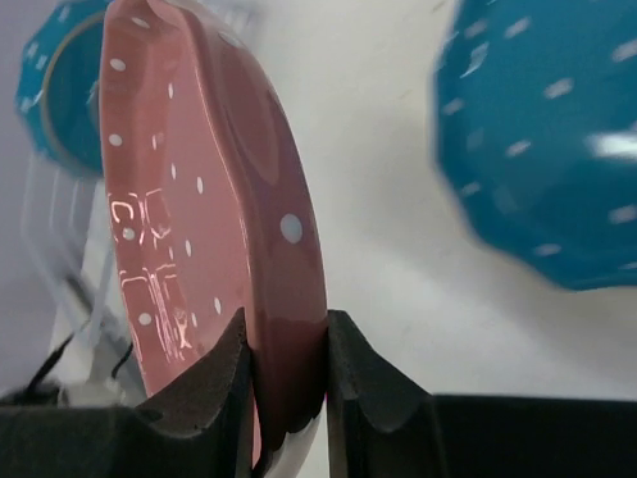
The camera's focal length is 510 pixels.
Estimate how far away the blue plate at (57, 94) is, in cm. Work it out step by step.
True size ≈ 14.5 cm
Opposite edges: (56, 161), (69, 0)
Apparent size = √((69 - 56)² + (161 - 0)²) = 162 px
Distance = focal length × true size / apparent size = 510 × 14.5 / 162 = 45.6 cm
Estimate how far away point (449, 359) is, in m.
0.340
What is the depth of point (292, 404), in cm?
11.6
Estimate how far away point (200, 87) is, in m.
0.118
